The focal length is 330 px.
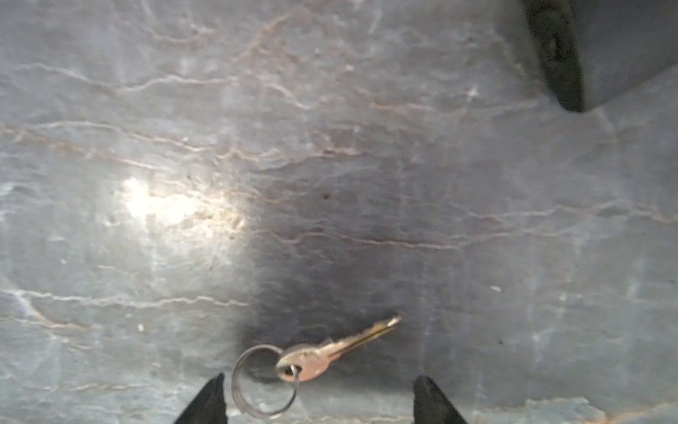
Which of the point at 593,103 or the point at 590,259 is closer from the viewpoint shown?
the point at 593,103

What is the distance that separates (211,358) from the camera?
10.3cm

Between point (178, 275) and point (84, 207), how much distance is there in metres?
0.03

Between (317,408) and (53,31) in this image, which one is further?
(317,408)

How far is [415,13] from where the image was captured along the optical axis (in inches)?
2.87

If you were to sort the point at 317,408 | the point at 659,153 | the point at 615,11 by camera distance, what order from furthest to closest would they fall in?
the point at 317,408
the point at 659,153
the point at 615,11

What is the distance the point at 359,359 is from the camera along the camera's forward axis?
0.10m

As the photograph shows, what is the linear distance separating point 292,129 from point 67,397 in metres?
0.12

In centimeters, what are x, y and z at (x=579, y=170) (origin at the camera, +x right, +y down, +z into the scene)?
(5.9, -1.0, 8.5)

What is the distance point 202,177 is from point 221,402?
56 mm

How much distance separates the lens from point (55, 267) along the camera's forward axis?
0.304 feet

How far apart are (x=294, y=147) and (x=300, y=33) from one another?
0.02 meters

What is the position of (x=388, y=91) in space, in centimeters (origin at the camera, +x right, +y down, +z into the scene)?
(1.1, -2.6, 7.8)

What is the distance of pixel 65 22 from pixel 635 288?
0.16 m

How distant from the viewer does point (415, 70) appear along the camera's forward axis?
0.08m

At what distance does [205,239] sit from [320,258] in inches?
1.27

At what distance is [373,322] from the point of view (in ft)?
0.33

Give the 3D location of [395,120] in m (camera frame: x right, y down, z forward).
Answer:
(0.013, -0.021, 0.080)

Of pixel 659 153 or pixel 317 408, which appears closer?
pixel 659 153

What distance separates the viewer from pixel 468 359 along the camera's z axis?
10.4 cm

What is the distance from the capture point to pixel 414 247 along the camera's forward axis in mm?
91

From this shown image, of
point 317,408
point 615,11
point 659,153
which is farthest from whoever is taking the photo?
point 317,408

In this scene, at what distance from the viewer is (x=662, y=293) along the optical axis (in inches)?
3.81
